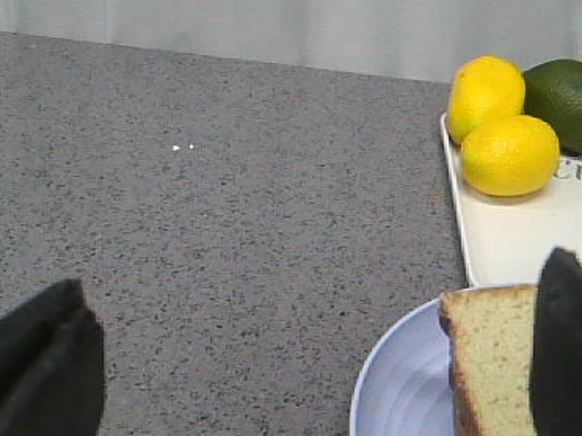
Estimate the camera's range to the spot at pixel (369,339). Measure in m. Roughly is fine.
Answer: Roughly 0.41 metres from the viewpoint.
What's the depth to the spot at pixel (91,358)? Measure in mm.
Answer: It's 103 millimetres away.
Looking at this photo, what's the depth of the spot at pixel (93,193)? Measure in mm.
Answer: It's roughly 510 millimetres from the lens.
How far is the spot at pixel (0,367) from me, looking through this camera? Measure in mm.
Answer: It's roughly 83 millimetres from the lens.
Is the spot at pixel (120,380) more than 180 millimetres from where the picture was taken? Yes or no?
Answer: Yes
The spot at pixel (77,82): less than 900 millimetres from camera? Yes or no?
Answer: Yes
